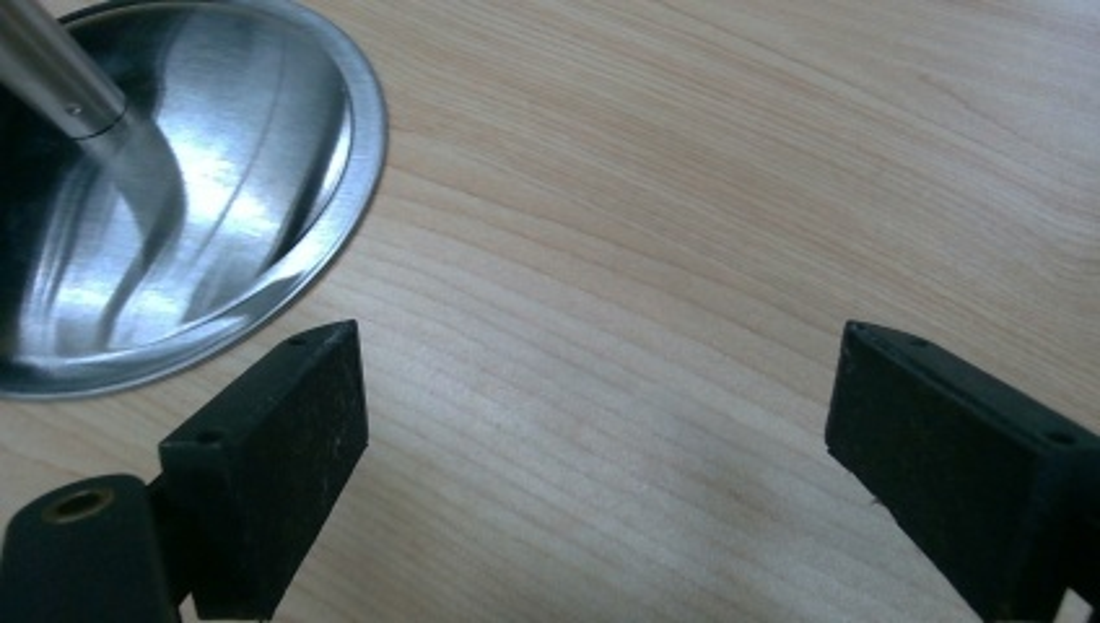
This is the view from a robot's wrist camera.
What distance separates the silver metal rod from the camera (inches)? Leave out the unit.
5.2
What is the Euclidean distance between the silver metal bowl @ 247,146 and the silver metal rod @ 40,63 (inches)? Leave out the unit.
1.8
